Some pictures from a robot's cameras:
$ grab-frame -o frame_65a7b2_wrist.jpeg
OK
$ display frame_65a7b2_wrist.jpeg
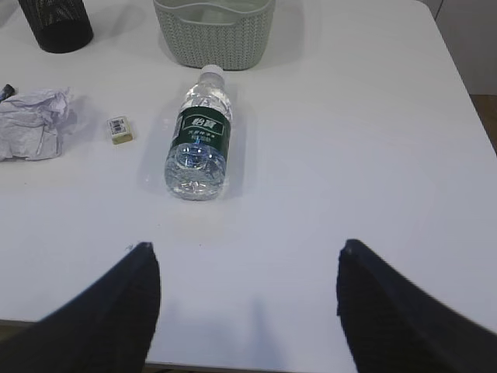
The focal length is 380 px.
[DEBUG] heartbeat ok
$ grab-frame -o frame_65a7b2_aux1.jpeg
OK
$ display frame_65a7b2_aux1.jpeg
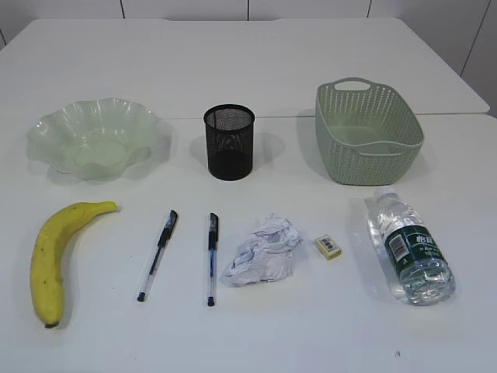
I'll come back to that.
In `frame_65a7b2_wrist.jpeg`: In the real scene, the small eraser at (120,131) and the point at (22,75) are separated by 20.0cm, point to point.
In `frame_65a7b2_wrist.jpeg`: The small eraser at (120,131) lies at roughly 44.2cm from the camera.
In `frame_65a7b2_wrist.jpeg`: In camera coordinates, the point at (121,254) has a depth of 35.9cm.
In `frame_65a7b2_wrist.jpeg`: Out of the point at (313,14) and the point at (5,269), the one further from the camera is the point at (313,14).
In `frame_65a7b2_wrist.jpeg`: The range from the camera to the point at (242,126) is 46.4cm.
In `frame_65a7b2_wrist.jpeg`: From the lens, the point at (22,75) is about 52.5cm away.
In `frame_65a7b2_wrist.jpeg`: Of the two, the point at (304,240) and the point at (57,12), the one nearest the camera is the point at (304,240).
